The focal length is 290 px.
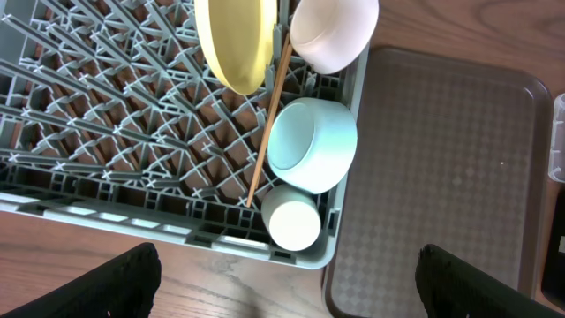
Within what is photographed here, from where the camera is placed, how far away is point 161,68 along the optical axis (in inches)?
16.15

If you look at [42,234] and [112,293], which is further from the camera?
[42,234]

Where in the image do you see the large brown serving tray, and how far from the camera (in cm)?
(441, 168), 43.0 cm

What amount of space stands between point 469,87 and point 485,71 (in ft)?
0.12

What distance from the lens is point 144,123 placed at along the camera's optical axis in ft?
1.36

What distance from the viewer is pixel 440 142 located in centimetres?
43.3

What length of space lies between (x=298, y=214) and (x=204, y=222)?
0.15 meters

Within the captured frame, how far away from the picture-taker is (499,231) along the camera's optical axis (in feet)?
1.39

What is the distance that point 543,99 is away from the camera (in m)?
0.44

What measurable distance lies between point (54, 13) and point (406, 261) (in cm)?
63.7

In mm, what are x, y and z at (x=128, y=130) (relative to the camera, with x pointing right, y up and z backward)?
(-218, 41, -397)

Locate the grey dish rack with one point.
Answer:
[88, 105]

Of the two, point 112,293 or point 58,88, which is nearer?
point 112,293

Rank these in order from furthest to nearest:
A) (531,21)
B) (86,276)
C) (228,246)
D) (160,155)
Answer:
(531,21), (160,155), (228,246), (86,276)

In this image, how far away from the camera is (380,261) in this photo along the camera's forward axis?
417mm

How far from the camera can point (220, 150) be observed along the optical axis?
0.41 meters

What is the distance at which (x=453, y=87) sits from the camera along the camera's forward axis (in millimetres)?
440

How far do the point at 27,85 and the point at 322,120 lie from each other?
43.5cm

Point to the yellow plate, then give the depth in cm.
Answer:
(236,40), 35.1 cm

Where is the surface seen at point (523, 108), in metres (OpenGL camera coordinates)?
(0.371, 0.080, -0.440)
